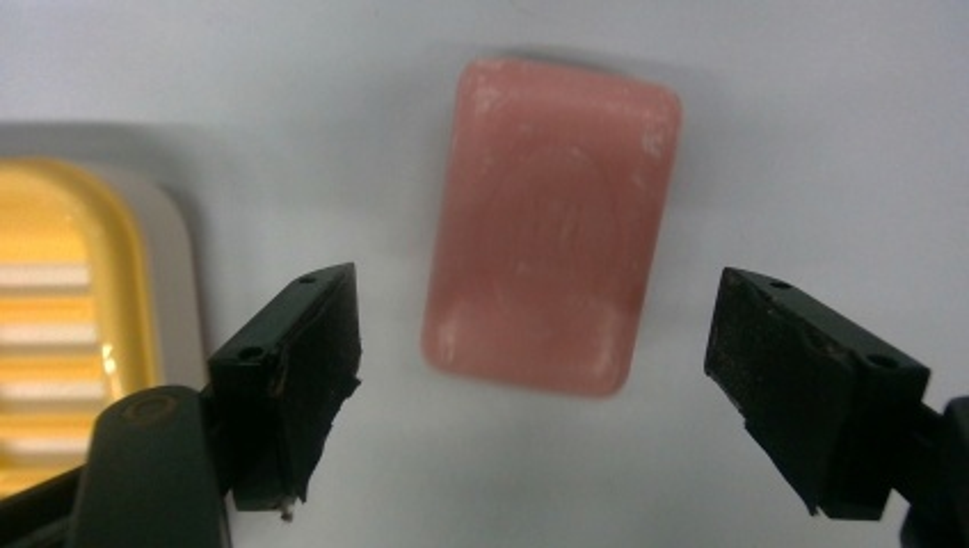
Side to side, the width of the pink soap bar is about 5.1cm.
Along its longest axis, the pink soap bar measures 7.6cm.
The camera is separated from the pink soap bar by 11.6cm.
